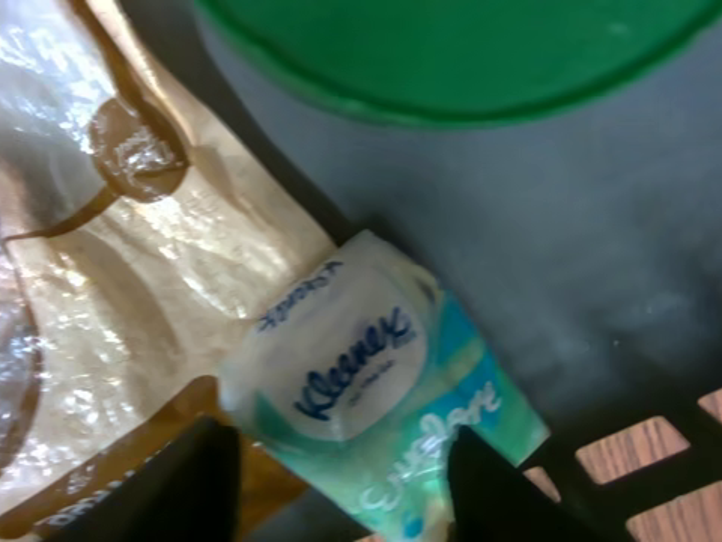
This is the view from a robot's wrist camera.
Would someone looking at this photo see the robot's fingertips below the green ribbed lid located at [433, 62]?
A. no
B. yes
B
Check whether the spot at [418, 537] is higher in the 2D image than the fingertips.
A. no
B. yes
A
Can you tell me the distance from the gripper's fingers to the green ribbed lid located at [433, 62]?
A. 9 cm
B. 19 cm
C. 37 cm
A
